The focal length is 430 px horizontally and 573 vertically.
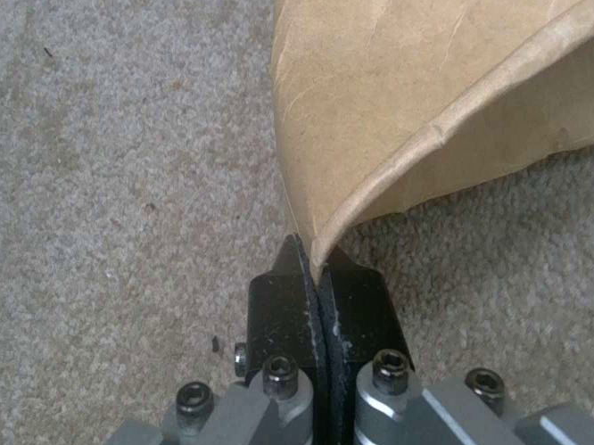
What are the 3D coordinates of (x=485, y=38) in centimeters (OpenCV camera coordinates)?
(4.8, -3.5, 11.4)

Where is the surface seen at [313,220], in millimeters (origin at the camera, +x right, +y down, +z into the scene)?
(5, 0, 122)

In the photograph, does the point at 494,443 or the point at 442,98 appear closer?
the point at 494,443

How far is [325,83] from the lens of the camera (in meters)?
0.139

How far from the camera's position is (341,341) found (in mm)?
103

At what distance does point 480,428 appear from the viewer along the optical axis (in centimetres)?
7.2

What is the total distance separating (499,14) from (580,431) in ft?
0.255

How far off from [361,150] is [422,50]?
2.7 centimetres

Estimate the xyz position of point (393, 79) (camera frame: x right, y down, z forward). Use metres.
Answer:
(0.027, -0.030, 0.126)

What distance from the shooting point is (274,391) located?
90mm

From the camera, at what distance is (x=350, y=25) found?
0.465 feet

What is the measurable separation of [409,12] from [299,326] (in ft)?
0.252

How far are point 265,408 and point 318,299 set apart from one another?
0.043 m

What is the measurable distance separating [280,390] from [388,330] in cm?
3.1

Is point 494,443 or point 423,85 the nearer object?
point 494,443

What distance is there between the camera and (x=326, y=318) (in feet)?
0.367

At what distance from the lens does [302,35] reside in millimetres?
152

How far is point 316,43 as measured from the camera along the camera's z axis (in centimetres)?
14.8

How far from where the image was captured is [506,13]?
4.47 inches

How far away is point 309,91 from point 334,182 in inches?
1.22
